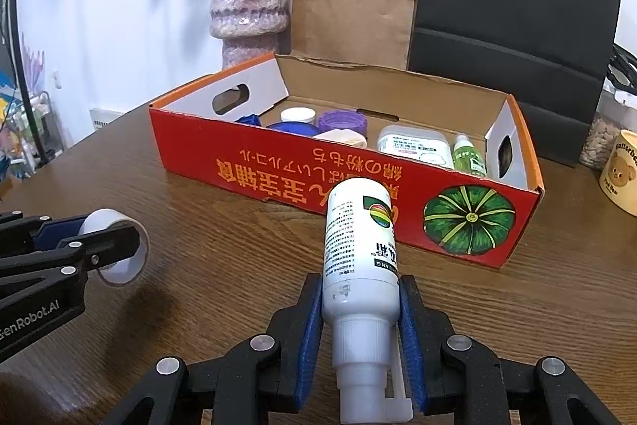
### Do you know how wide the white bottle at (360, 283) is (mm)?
25 mm

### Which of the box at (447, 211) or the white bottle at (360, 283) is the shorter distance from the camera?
the white bottle

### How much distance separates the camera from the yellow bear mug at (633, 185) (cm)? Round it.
27 cm

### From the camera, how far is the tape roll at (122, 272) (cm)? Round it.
15 cm

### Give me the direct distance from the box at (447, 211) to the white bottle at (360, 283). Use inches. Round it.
4 in

